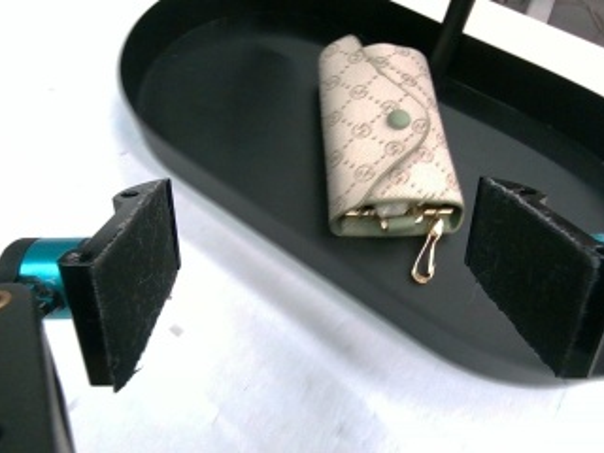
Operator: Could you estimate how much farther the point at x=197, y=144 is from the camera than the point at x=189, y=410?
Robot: 6.4cm
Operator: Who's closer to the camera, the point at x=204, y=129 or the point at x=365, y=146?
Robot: the point at x=365, y=146
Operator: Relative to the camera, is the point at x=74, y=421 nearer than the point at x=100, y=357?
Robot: no
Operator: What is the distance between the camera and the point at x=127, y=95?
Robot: 20.7cm
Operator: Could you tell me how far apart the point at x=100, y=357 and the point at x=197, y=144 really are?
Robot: 16.8cm
